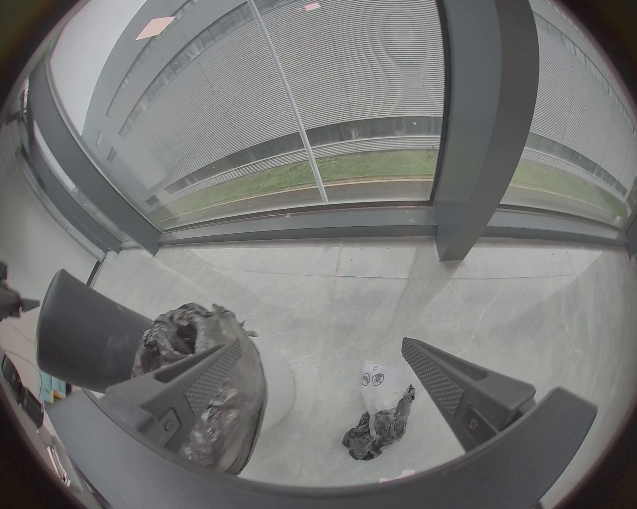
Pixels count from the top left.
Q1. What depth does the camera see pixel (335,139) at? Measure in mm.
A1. 351 millimetres

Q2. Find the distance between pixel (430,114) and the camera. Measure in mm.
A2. 247 millimetres

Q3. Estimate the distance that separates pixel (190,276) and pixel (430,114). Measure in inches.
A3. 36.1 inches

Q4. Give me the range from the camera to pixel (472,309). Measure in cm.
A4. 29.2 centimetres

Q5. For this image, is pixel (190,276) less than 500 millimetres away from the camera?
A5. no

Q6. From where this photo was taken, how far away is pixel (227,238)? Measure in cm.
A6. 63.3 centimetres

